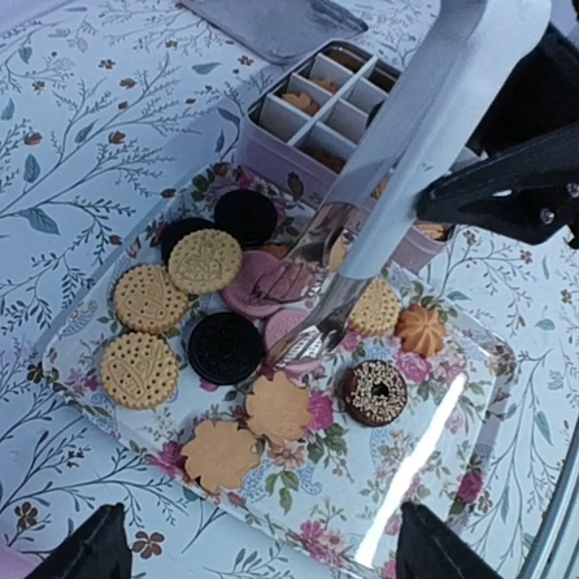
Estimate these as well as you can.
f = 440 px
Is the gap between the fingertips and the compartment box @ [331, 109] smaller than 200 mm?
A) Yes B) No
B
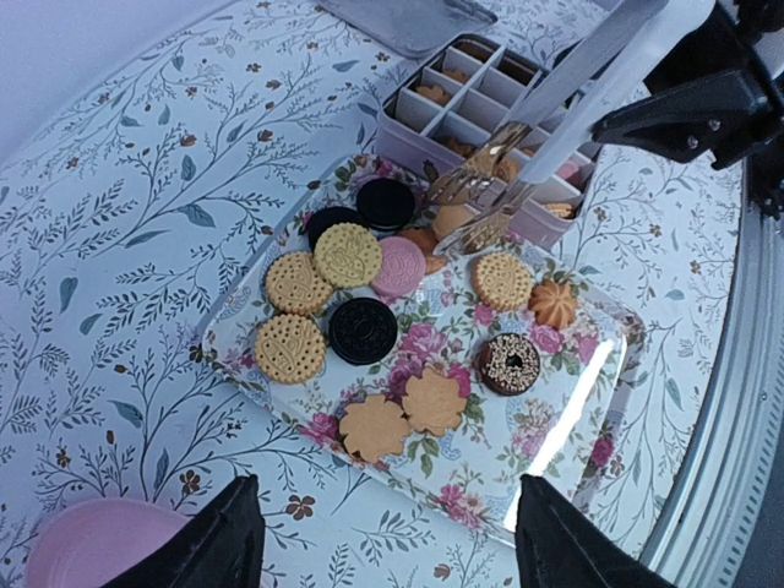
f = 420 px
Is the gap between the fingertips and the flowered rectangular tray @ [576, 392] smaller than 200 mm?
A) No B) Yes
A
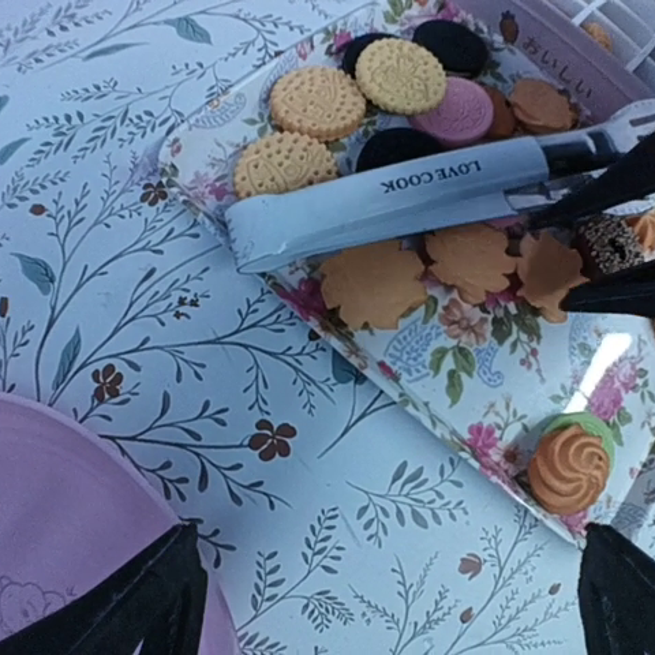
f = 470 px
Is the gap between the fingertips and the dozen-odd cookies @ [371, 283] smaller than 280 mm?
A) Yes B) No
A
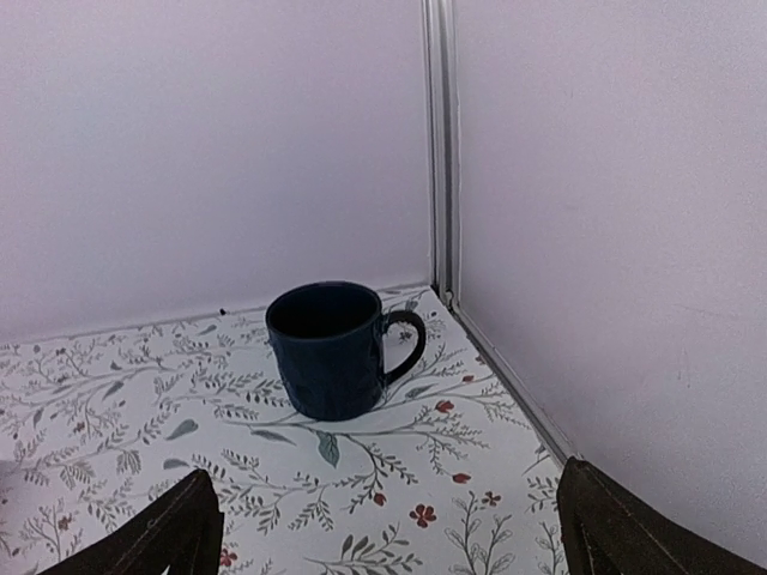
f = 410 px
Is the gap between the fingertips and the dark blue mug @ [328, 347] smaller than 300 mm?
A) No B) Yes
B
